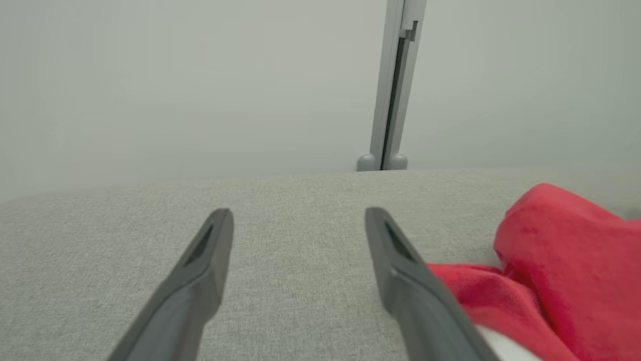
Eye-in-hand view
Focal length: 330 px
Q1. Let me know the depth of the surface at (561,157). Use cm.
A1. Around 79.7 cm

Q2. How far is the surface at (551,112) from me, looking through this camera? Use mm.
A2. Around 740 mm

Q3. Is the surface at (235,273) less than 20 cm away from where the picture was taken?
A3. Nope

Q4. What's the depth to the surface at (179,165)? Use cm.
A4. Around 70.2 cm

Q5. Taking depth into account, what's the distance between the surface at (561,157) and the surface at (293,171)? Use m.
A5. Around 0.633 m

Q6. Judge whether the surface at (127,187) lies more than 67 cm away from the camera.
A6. Nope

